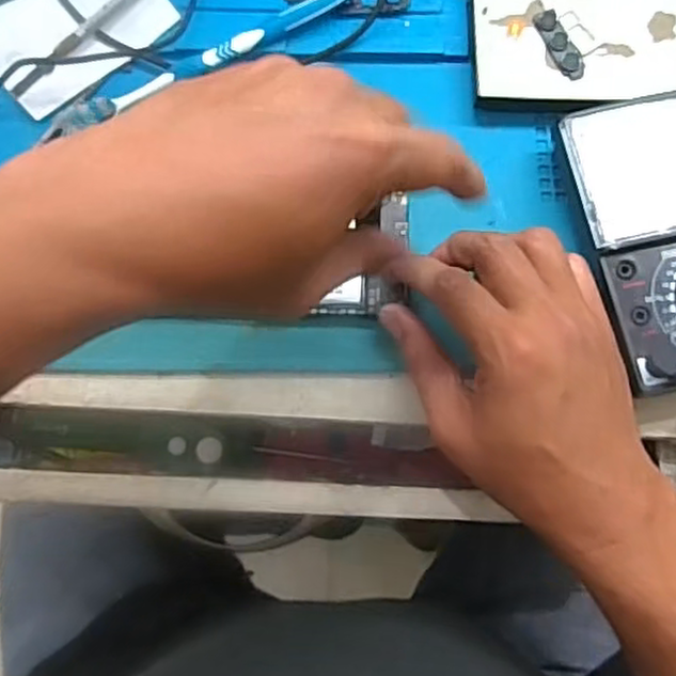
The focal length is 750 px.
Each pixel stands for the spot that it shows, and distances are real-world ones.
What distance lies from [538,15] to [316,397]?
0.259 meters

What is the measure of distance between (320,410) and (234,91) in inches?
7.84

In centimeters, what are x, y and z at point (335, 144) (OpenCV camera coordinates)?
(0.0, -6.3, 23.3)

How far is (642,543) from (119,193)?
10.18 inches

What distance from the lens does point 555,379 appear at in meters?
0.321

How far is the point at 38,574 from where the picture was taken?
1.994ft

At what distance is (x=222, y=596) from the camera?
0.532m

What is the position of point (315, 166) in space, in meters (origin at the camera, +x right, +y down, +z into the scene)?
(-0.007, -0.056, 0.231)

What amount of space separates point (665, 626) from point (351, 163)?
0.240 metres

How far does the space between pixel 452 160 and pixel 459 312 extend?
91mm

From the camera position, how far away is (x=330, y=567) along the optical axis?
1.079 meters

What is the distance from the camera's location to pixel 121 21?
0.428 metres

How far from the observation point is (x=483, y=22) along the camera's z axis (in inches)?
16.58

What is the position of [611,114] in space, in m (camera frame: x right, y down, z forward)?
(0.146, -0.120, 0.377)

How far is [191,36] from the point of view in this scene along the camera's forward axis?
417mm

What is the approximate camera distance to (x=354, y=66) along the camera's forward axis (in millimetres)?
423

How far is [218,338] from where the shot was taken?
408mm

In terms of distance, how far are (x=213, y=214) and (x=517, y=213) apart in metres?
0.233
